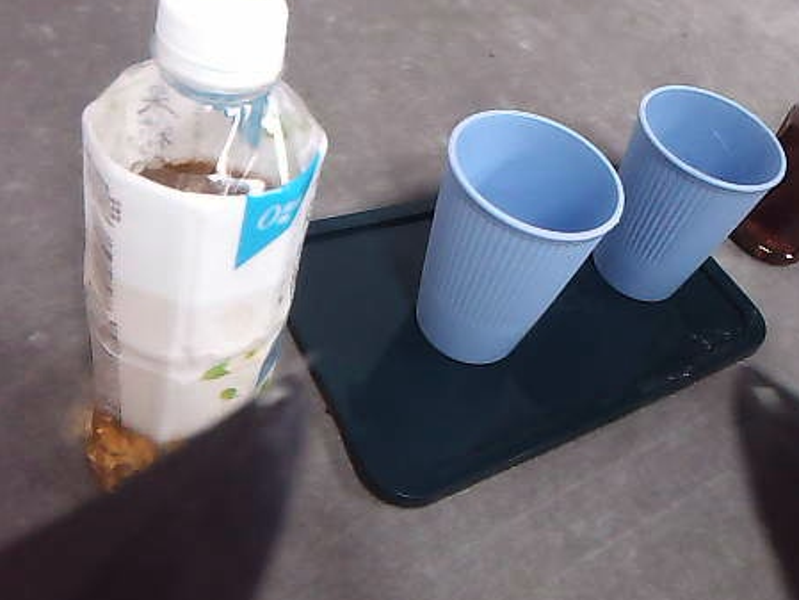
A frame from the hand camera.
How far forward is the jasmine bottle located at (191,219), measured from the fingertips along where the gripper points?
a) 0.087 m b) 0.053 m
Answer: a
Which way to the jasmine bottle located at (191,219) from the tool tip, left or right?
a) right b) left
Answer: b
